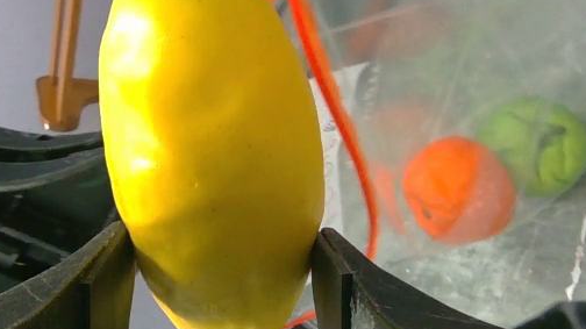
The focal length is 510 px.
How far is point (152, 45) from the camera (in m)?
0.100
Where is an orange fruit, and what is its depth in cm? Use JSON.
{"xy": [457, 190], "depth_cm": 31.7}
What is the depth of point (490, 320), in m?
0.409
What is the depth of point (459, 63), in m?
0.436
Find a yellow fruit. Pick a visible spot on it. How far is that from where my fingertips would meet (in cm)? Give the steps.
Where the fingertips would meet: pixel (226, 240), depth: about 14.9 cm
Yellow fruit: pixel (209, 121), depth: about 10.2 cm
Forward = object depth - fingertip depth = 10.2 - 14.9 = -4.7 cm
Right of the fingertips: about -0.2 cm
Down from the fingertips: about -3.0 cm
Total distance = sqrt(forward^2 + right^2 + down^2) = sqrt((-4.7)^2 + (-0.2)^2 + (-3.0)^2) = 5.6 cm
